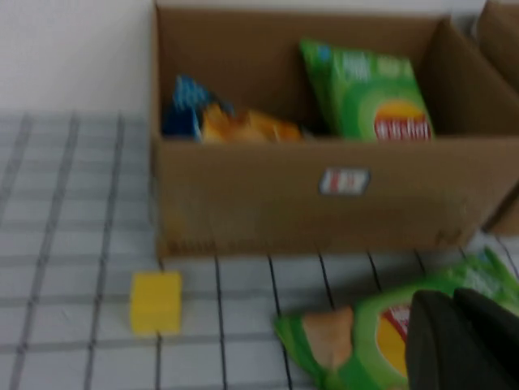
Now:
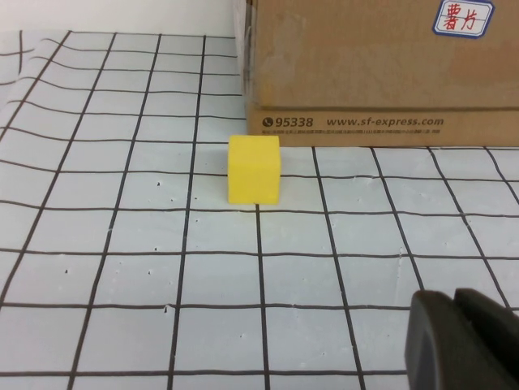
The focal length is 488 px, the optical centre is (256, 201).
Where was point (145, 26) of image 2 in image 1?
[57, 105]
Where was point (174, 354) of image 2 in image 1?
out of view
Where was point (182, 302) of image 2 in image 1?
out of view
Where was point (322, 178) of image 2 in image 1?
[222, 298]
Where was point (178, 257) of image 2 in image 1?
out of view
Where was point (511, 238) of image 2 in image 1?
hidden
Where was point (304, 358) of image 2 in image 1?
out of view
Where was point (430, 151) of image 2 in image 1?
[320, 258]
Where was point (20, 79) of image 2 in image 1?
out of view
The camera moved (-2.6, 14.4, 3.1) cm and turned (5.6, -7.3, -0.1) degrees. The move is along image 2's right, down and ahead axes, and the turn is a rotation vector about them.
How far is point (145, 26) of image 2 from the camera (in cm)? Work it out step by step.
Same point in image 1: (57, 105)
Lens distortion: small
Corrected for the turn = (57, 105) rotated by (-5.6, 7.3, 0.1) degrees = (129, 156)
Parallax in y = 156 - 26 = 130 px
Pixels from centre = 156 - 201 = -45 px
Depth = (focal length · move down - pixels from centre · move ahead) / parallax = (488 · 14.4 - (-45) · 3.1) / 130 = (7027.2 - (-139.5)) / 130 = 7166.7 / 130 = 55.1 cm
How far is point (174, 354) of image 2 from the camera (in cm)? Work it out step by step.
Same point in image 1: out of view, so can't triangulate
Depth ≈ 26.3 cm
